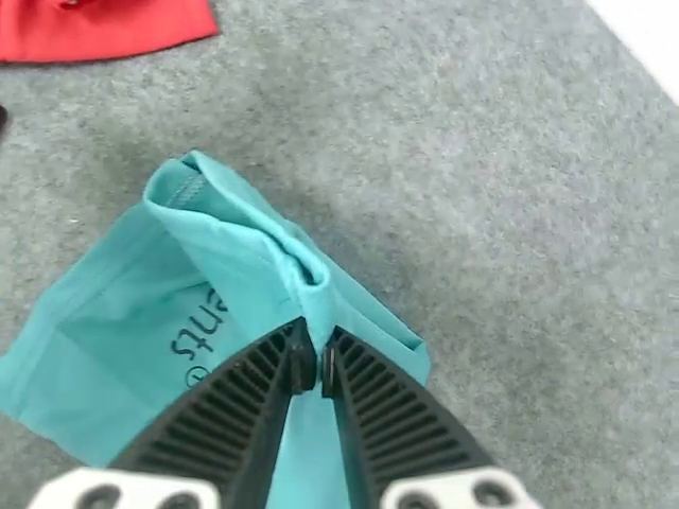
[request] I'd like the distance from the camera to pixel (283, 157). Report lengths in cm. Just the number.
[reply] 25.5
[request] I'm trying to figure out if pixel (451, 129) or pixel (38, 172) is closer to the camera. Which?
[reply] pixel (38, 172)
[request] What's the depth of pixel (104, 480) in this frame, in cm? Just the number.
[reply] 7.2
[request] How far away from the viewer does pixel (205, 79) sit, in cm? Just the number.
[reply] 25.1
[request] Tell me the distance from the viewpoint to pixel (412, 221). Report lengths in cm. Just the number.
[reply] 26.5
